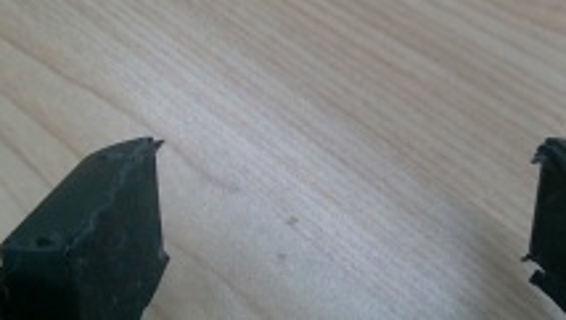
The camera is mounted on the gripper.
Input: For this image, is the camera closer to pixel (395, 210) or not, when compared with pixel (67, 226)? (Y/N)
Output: N
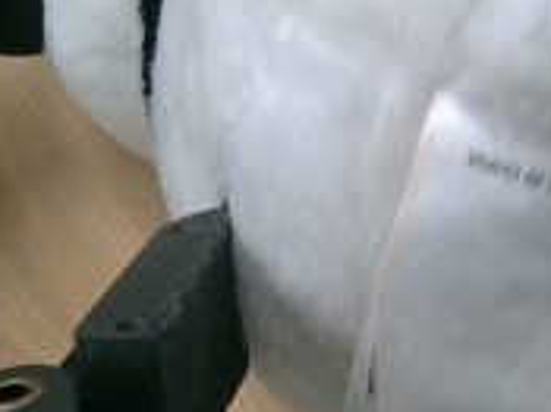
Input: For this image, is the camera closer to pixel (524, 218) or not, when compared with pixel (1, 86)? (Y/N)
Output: Y
